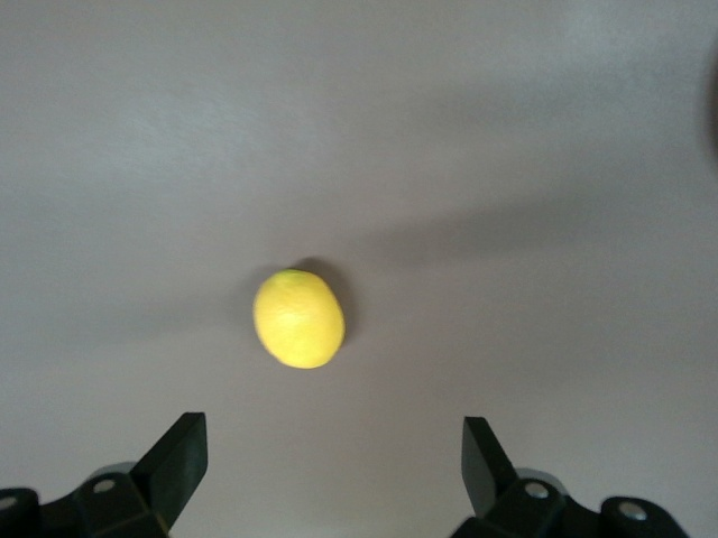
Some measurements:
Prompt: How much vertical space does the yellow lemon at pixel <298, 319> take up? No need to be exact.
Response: Its top is 6 cm up.

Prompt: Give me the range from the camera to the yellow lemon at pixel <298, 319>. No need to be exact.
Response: 33 cm or so.

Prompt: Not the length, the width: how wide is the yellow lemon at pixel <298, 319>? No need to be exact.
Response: Maybe 7 cm.

